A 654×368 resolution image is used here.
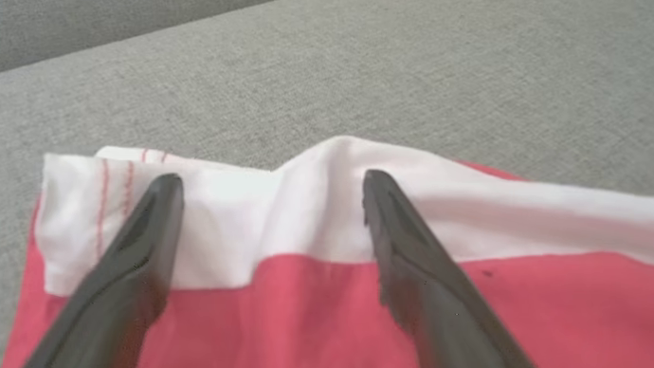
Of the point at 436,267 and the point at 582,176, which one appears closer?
the point at 436,267

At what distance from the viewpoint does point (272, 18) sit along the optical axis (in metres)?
0.19

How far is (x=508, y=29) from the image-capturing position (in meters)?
0.20

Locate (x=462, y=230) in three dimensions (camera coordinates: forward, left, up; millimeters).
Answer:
(123, -34, -12)

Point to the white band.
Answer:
[517,221]

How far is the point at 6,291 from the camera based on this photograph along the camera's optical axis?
0.330ft

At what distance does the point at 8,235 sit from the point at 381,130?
4.35 inches

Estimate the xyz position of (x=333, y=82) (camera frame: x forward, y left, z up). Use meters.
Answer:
(0.163, -0.002, 0.036)

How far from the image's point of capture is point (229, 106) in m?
0.15

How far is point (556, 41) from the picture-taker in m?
0.20

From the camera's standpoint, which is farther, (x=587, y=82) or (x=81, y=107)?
(x=587, y=82)

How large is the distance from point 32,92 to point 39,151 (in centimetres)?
3.1

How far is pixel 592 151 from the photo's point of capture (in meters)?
0.16

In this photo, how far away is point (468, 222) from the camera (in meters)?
0.12

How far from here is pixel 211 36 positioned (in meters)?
0.18

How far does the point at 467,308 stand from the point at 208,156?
85mm

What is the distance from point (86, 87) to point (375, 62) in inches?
4.13

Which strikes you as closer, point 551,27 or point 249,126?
point 249,126
